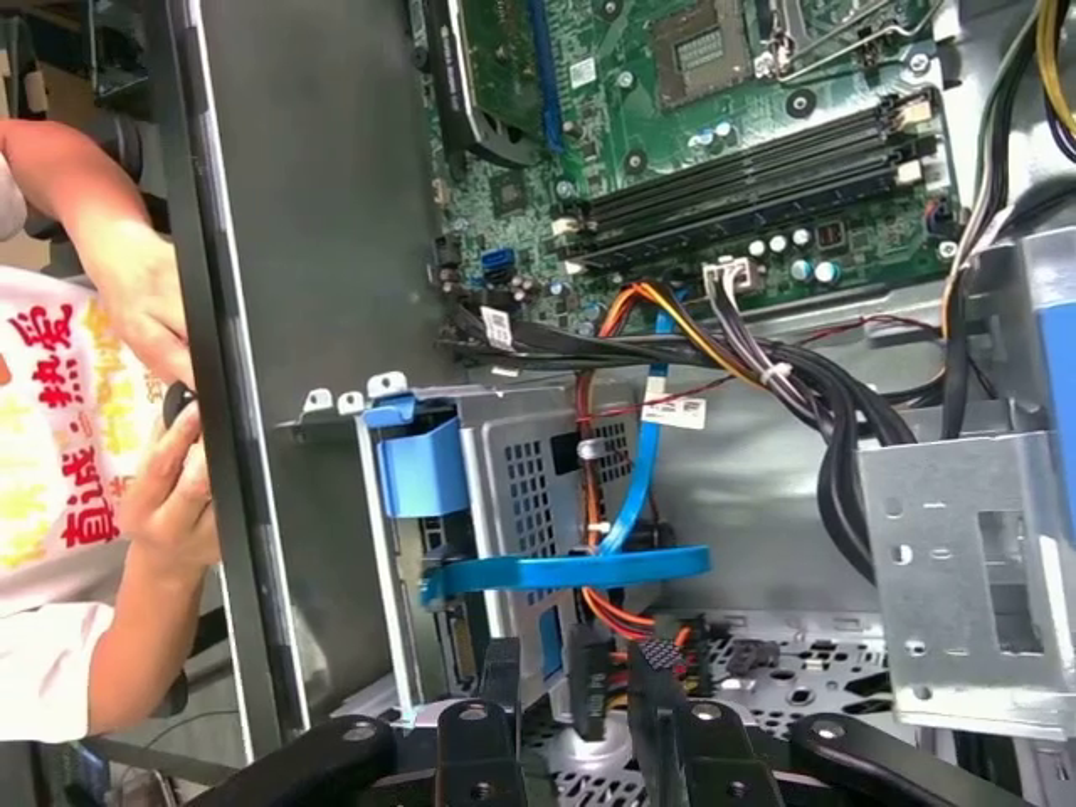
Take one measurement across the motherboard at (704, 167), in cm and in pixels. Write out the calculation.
Actual span ~ 25.2 cm
Edge pixels: (434, 167), (949, 167)
Apparent span = 949 - 434 = 515 px
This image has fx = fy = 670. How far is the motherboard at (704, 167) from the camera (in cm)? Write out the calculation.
Depth = focal length * actual span / apparent span = 670 * 25.2 / 515 = 32.8 cm
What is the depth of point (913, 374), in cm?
27.3
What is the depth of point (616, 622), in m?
0.243
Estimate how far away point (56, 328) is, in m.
0.642
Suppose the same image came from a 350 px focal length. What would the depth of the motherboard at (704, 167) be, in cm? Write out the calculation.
Depth = focal length * actual span / apparent span = 350 * 25.2 / 515 = 17.1 cm
